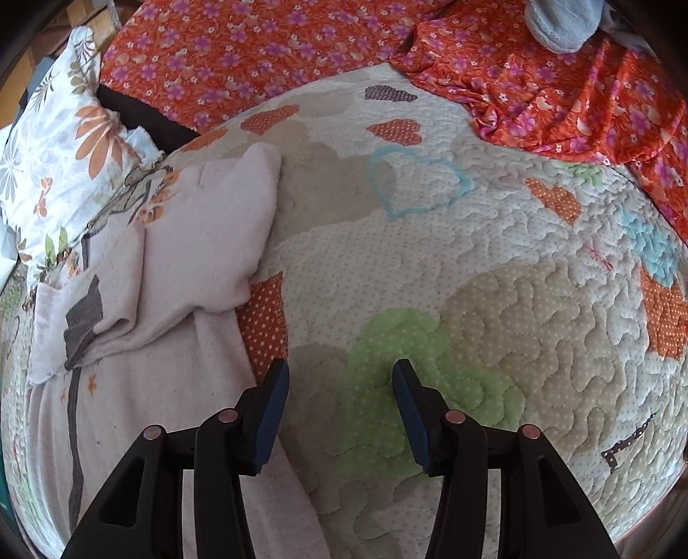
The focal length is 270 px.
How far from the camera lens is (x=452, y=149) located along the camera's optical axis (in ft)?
0.717

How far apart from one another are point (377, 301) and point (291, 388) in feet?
0.217

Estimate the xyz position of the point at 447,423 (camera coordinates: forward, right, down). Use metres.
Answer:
(0.069, 0.032, 0.044)

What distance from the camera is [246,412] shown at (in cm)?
7.7

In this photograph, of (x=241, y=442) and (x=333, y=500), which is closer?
(x=241, y=442)

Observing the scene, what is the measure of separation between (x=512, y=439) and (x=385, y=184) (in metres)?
0.192

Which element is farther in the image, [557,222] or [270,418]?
[557,222]

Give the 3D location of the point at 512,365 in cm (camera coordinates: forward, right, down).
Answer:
(11.1, 8.6, 4.3)

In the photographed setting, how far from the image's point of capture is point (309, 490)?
0.305 feet

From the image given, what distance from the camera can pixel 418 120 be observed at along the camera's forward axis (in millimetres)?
255

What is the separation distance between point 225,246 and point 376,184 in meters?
0.125

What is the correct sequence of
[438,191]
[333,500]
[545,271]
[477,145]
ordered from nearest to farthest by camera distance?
1. [333,500]
2. [545,271]
3. [438,191]
4. [477,145]

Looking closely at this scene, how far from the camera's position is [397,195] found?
0.640 ft

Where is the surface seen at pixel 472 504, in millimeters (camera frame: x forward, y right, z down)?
(38, 30, 50)

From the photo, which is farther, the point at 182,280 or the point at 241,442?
the point at 182,280

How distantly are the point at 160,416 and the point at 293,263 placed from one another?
133 mm

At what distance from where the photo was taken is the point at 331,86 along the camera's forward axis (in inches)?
13.63

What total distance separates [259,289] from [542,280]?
18.2cm

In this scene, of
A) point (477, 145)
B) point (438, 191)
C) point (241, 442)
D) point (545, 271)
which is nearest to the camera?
point (241, 442)

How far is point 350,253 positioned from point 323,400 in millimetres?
91

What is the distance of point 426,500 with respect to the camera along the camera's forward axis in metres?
0.083

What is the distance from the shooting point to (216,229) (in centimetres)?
17.2

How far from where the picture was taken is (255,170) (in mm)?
199
